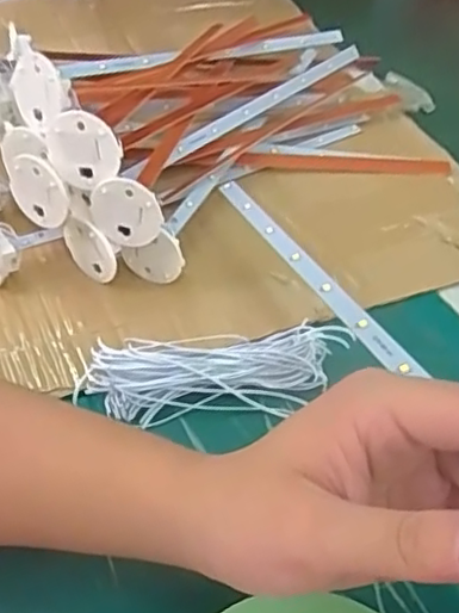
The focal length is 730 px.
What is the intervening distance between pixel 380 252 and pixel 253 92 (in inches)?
6.36

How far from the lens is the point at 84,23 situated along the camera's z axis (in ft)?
2.19

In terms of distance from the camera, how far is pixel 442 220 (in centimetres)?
49.1

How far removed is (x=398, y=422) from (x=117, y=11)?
1.919 feet

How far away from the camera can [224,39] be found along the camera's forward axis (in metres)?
0.61

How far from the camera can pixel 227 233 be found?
47.3 centimetres

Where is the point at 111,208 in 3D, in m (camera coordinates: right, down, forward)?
(-0.063, -0.049, 0.404)

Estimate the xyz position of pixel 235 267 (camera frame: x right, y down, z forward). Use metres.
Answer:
(0.004, -0.021, 0.446)

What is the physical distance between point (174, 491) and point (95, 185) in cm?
21.4

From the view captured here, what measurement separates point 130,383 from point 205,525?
16.3 centimetres

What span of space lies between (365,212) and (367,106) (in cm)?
13.6

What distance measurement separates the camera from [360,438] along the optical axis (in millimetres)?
208

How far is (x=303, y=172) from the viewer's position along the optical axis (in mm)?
521

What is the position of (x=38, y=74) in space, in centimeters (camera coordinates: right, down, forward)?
(-10.0, -11.8, 41.5)

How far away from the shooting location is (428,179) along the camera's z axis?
1.732 ft

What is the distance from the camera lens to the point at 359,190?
1.671 ft

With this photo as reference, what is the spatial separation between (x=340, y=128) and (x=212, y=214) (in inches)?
5.63

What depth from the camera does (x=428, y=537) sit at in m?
0.18
